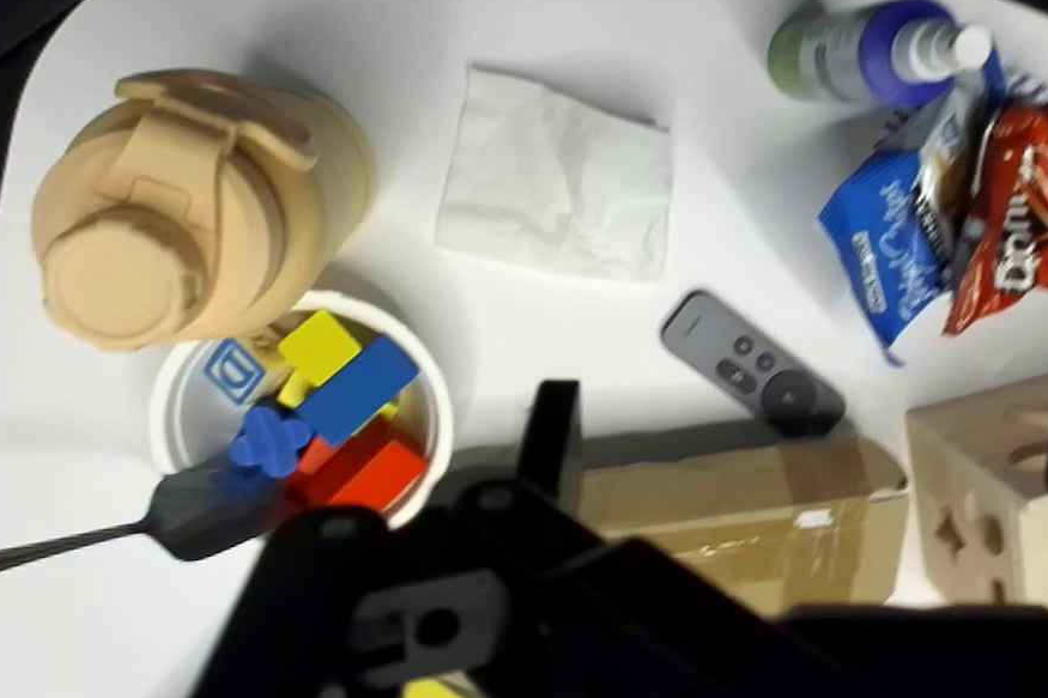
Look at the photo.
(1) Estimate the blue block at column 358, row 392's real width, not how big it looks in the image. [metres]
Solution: Something like 0.030 metres.
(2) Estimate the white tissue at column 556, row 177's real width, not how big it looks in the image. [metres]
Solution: Something like 0.131 metres.
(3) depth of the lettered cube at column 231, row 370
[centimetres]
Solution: Roughly 46.2 centimetres.
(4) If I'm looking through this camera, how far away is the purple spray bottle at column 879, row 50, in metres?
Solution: Approximately 0.412 metres.
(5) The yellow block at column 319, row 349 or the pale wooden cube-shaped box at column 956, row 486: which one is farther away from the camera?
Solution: The pale wooden cube-shaped box, by depth.
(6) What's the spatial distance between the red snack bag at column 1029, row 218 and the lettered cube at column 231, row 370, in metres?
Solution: ~0.448 metres
